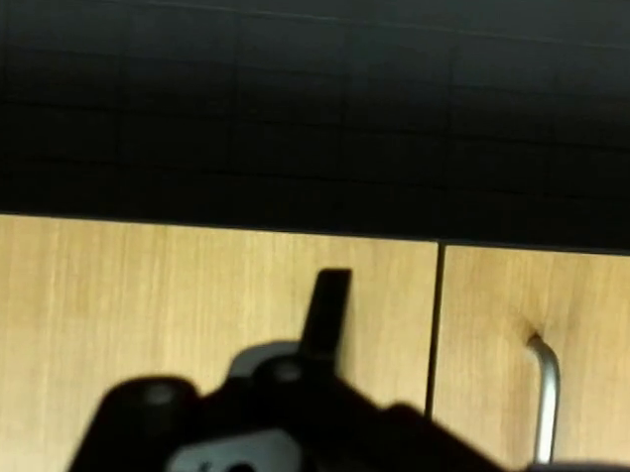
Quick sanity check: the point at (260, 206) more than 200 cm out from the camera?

no

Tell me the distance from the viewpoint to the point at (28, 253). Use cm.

38.0

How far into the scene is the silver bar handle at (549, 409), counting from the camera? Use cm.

34.9

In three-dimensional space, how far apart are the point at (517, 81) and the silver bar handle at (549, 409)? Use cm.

42.6

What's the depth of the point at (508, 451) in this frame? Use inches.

15.0

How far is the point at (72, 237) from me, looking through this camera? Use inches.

14.9

